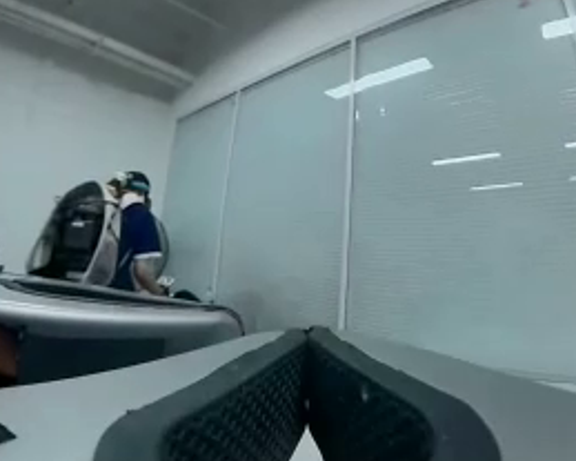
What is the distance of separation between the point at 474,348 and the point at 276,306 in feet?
3.461

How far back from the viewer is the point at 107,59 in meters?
2.785

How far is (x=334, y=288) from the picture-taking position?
1623mm

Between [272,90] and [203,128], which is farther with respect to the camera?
[203,128]

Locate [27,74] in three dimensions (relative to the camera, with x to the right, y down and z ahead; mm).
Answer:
(-2436, -1326, 2454)

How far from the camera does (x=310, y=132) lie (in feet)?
6.070

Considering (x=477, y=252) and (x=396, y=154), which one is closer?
(x=477, y=252)

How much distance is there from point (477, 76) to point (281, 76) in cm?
131.7

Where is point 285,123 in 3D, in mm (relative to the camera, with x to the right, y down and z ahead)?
(-16, -659, 2008)

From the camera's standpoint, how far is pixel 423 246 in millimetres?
1331

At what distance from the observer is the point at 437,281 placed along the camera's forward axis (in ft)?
4.190

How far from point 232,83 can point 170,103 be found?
3.688 ft

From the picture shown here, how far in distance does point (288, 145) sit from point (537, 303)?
151.2 centimetres

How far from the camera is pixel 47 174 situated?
2.602m

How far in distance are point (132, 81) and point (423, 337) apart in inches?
133.53

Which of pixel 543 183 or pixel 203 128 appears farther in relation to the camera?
pixel 203 128

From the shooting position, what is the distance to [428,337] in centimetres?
128.0

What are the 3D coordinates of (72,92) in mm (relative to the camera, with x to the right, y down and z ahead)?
(-2074, -1229, 2714)

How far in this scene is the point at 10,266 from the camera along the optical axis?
240.6 centimetres

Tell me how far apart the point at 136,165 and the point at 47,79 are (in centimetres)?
120.2

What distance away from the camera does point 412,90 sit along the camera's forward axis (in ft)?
4.631

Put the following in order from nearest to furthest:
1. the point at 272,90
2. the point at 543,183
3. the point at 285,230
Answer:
the point at 543,183
the point at 285,230
the point at 272,90

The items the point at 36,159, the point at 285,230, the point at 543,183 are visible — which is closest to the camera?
the point at 543,183
